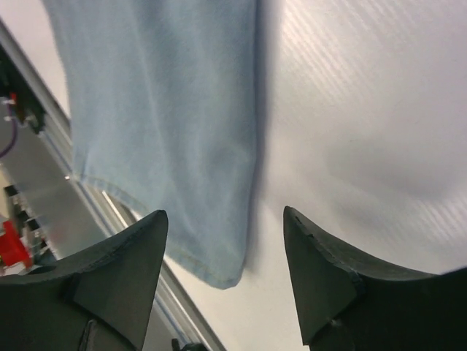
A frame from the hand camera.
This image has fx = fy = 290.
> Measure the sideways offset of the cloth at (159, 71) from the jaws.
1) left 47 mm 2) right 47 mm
1) left 47 mm
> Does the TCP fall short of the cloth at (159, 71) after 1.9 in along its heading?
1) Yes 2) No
1) Yes
